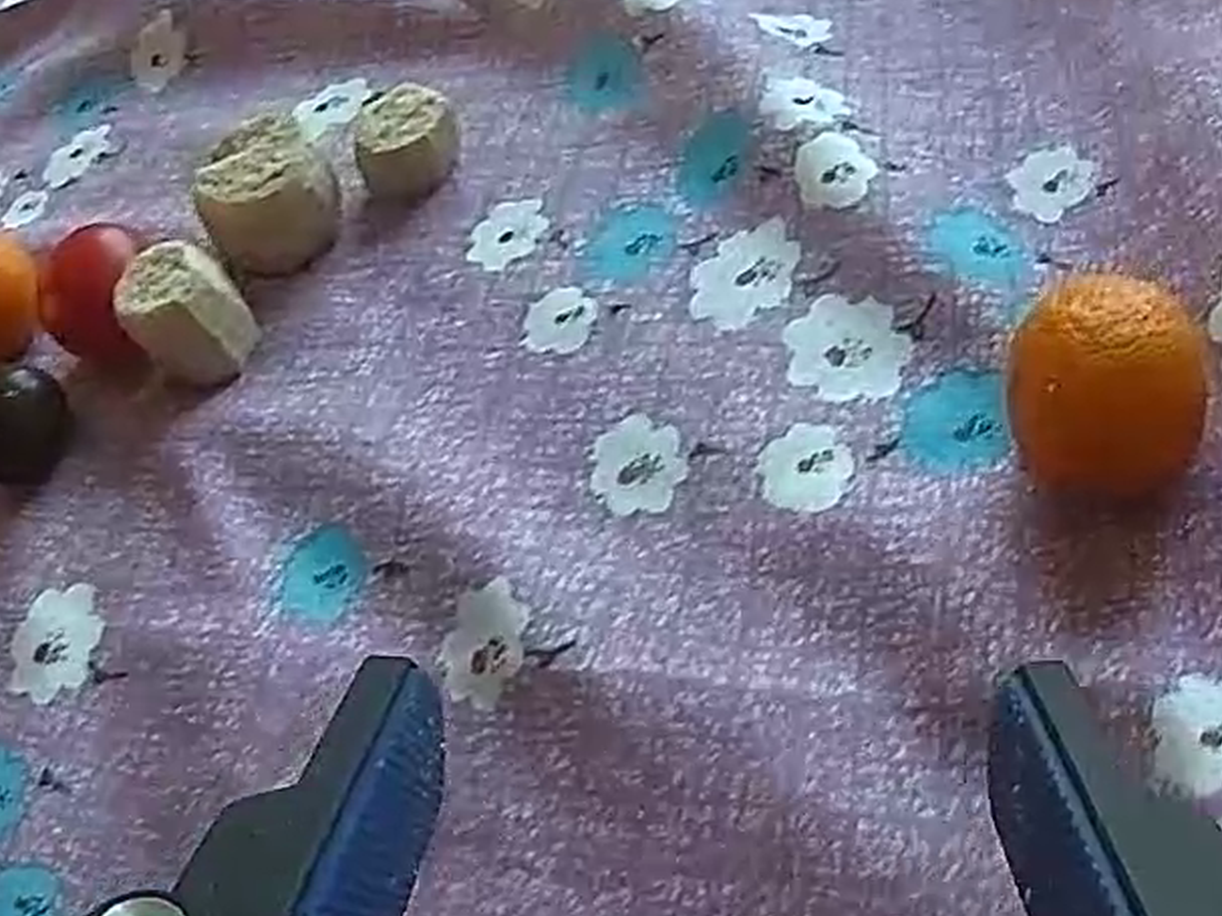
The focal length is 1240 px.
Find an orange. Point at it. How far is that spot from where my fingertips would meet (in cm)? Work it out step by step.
Where the fingertips would meet: pixel (713, 706), depth ≈ 12.9 cm
Orange: pixel (1106, 383), depth ≈ 17.8 cm
Ahead = object depth − fingertip depth = 17.8 − 12.9 = 4.9 cm
Right of the fingertips ≈ 5.9 cm
Down from the fingertips ≈ -3.4 cm
Straight-line distance = √(ahead² + right² + down²) = √(4.9² + 5.9² + (-3.4)²) = 8.4 cm
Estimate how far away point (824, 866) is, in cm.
16.2
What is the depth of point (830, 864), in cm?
16.2
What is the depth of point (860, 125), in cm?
26.7
